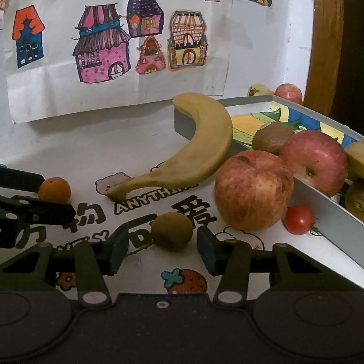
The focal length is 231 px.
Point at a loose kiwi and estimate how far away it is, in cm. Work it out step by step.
Pixel: (172, 231)
Edges: (154, 219), (188, 242)
Apparent span = √((188 - 154)² + (242 - 219)²) = 41 px
True span ≈ 2.9 cm
Distance from the camera = focal length × true span / apparent span = 231 × 2.9 / 41 = 16.3 cm
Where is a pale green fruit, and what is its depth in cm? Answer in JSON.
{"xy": [258, 90], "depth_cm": 42.6}
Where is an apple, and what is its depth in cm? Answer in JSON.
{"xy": [314, 161], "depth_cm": 16.4}
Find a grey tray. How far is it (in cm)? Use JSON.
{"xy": [330, 210], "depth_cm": 14.6}
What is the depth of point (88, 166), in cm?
25.5
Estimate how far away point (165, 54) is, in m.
0.311
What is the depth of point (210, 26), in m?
0.327
